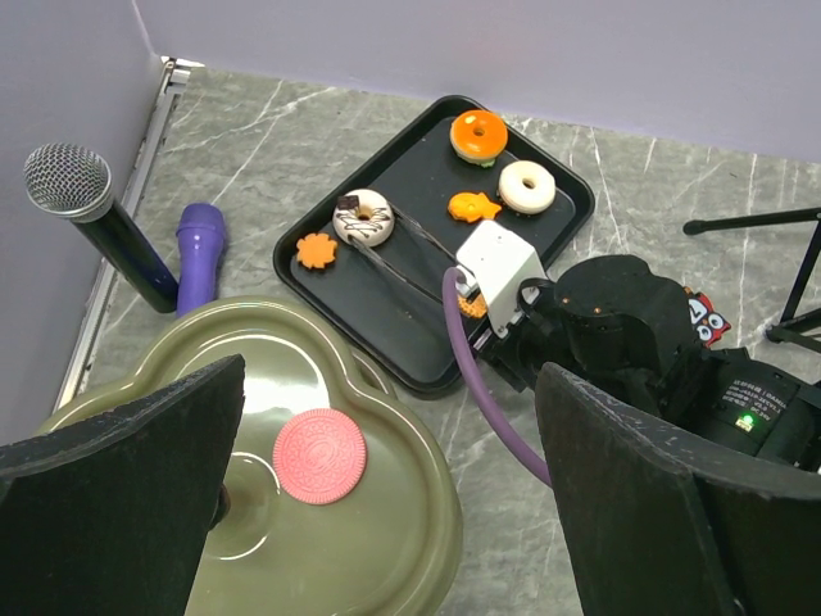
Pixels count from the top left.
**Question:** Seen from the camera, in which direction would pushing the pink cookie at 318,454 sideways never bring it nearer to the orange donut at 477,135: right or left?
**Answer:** left

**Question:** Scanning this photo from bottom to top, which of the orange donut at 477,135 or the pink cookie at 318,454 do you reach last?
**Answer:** the orange donut

